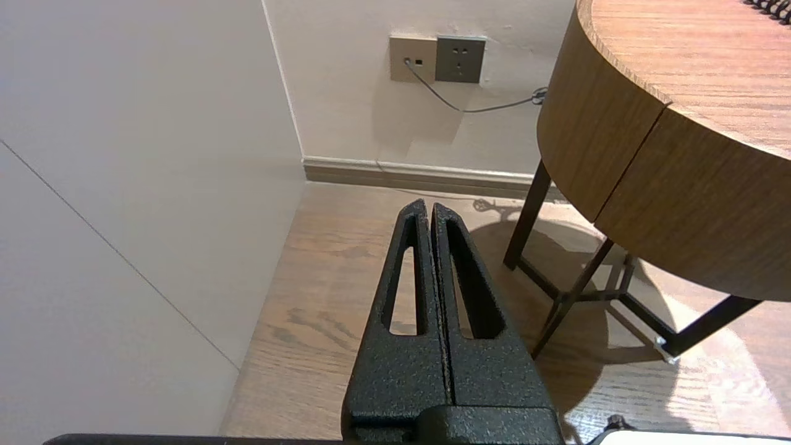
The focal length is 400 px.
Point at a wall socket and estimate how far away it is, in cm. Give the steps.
Location: (460, 59)
Endpoints: (436, 58), (482, 60)
Size in the image = √((482 - 436)² + (60 - 58)²) = 46 px
True size ≈ 8.8 cm
Distance = focal length · true size / size in the image = 400 · 8.8 / 46 = 76.5 cm
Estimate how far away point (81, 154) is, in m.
0.44
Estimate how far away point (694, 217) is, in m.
0.35
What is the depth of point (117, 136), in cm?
48.1
